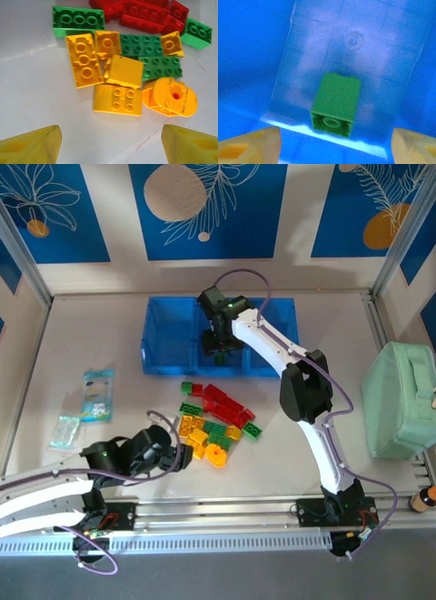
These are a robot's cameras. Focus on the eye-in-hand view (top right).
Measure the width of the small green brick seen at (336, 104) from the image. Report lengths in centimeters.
3.3 centimeters
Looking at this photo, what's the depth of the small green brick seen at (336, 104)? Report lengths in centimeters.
13.3 centimeters
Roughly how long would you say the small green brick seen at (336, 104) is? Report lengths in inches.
2.0 inches
